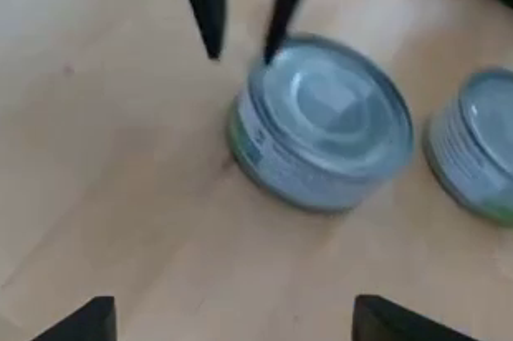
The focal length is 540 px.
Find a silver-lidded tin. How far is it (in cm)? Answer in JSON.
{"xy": [321, 141], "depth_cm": 23.6}
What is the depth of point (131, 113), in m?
0.253
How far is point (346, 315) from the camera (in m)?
0.234
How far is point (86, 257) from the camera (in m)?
0.212
